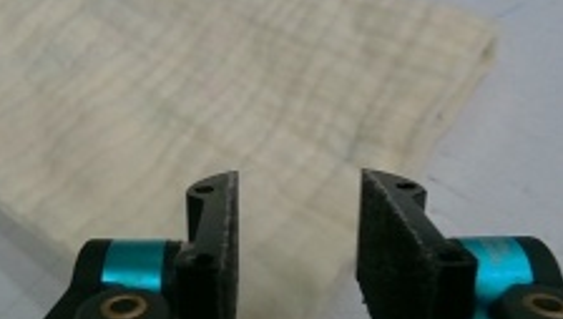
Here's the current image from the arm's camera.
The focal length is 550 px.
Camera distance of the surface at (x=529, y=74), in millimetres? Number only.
191
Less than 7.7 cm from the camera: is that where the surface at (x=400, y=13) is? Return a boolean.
false
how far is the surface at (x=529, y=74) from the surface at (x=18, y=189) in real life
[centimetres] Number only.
17
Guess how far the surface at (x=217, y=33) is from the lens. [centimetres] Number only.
20
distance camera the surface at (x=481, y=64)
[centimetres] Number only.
19
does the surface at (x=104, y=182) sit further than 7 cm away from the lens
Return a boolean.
true
